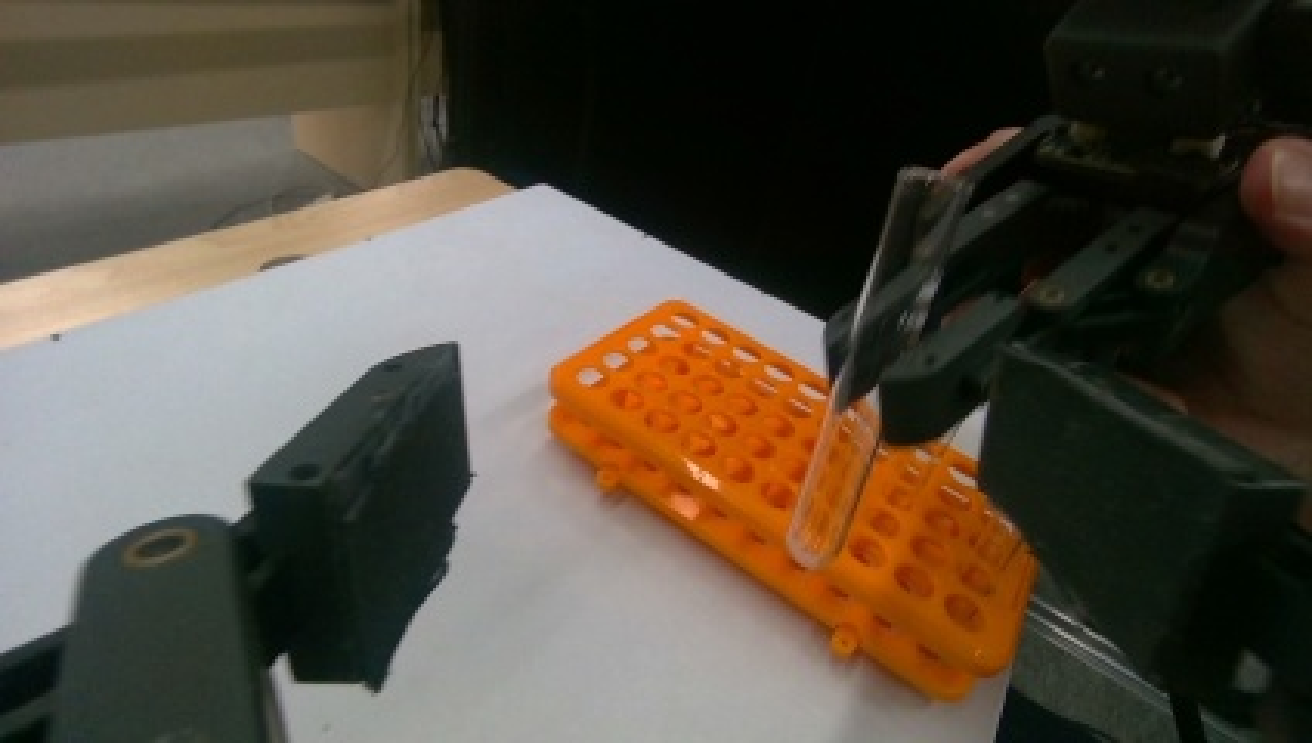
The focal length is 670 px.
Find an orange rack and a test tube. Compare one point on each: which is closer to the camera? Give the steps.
Orange rack: at (691, 410), depth ≈ 35.7 cm
Test tube: at (932, 193), depth ≈ 14.4 cm
Comparison: 14.4 < 35.7
Closer: test tube
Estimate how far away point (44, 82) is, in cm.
120.6
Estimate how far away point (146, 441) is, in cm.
32.6
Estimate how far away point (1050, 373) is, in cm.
8.3
